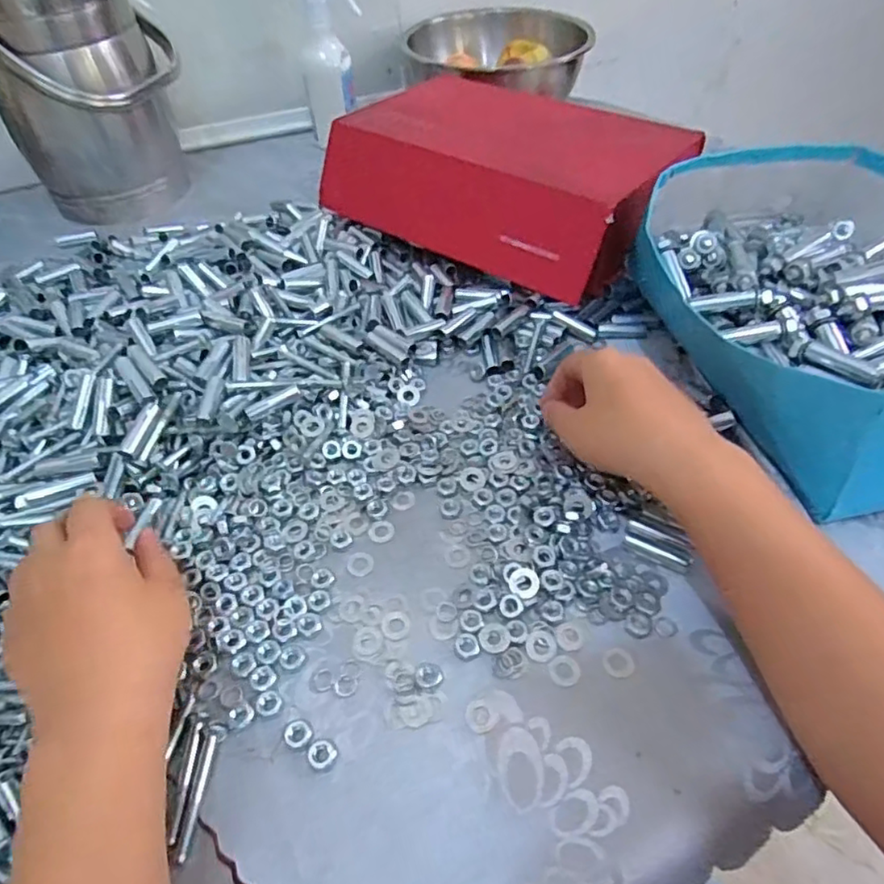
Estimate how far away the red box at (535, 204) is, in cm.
58.5
